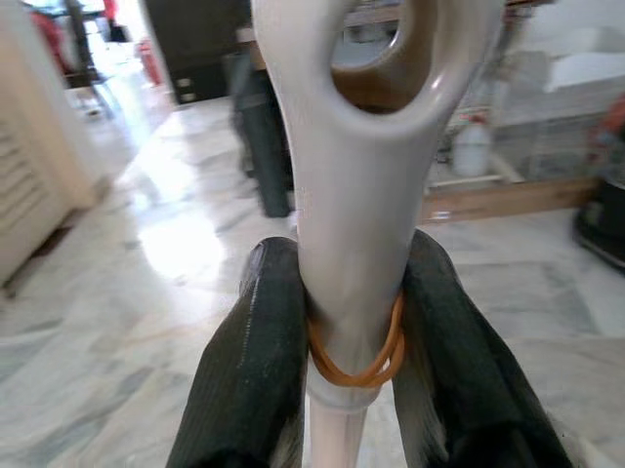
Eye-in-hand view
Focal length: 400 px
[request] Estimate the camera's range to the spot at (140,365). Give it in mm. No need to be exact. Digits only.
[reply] 1091
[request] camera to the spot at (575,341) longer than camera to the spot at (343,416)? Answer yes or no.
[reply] Yes.
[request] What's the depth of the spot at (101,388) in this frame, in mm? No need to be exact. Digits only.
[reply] 1045
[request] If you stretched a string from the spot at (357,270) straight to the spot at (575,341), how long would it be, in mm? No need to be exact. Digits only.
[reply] 1117
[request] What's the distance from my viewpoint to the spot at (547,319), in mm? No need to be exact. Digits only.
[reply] 1022
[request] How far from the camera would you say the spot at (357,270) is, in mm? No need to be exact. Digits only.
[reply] 69
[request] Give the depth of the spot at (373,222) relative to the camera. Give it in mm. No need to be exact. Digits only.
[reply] 63
